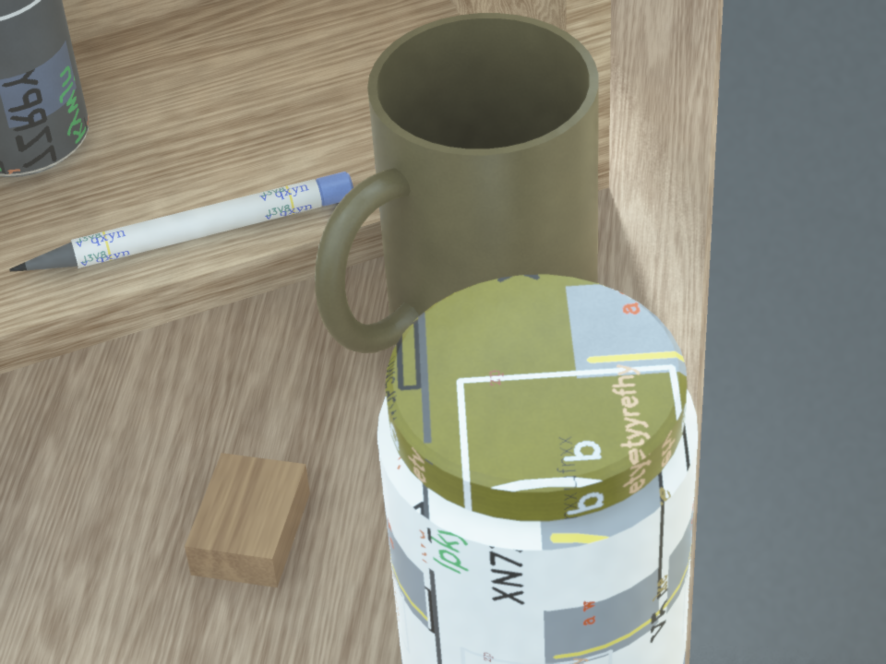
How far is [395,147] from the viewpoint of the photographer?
0.634 metres

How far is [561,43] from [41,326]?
0.209 metres

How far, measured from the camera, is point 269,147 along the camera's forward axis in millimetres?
769

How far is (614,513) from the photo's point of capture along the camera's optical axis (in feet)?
1.615

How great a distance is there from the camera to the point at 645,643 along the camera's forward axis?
533 millimetres

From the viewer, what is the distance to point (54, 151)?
29.82 inches

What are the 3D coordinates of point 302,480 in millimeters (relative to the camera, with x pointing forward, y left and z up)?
(653, 46, -49)

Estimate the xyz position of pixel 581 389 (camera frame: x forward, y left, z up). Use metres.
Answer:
(0.500, -0.035, -0.014)

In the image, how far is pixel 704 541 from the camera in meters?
1.517

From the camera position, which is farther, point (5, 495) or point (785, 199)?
point (785, 199)

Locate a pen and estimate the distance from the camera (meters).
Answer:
(194, 223), 0.725 meters

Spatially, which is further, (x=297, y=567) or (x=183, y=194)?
(x=183, y=194)

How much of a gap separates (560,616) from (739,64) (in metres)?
1.485

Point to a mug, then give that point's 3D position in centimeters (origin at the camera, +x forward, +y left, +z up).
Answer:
(464, 192), at (63.1, -0.7, 4.4)

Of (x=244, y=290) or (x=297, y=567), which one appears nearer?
(x=297, y=567)

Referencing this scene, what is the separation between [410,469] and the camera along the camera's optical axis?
1.641 ft

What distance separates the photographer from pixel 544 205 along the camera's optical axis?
640mm

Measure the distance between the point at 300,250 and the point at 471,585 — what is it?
0.818 ft

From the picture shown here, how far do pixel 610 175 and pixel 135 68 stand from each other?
0.650 feet
